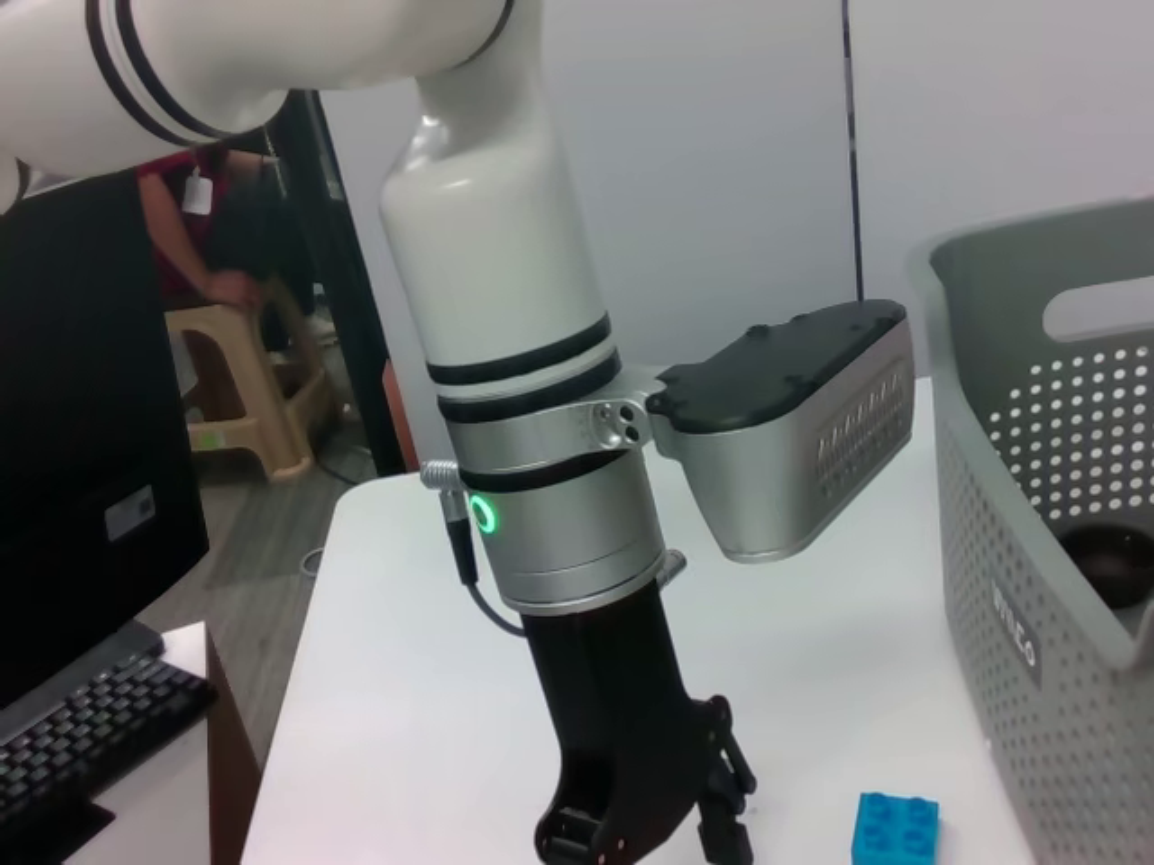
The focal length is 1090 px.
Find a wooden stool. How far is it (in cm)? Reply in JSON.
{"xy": [282, 400], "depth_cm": 267.2}
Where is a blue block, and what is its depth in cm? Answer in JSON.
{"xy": [895, 833], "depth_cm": 44.1}
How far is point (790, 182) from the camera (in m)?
0.849
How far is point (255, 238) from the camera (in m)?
2.556
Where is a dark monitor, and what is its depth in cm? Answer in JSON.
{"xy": [101, 521], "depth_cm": 88.2}
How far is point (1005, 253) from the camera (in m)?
0.503
